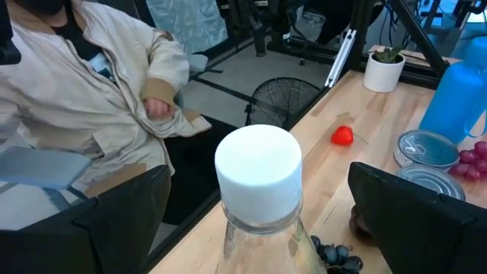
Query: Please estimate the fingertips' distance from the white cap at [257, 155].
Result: 2.9 centimeters.
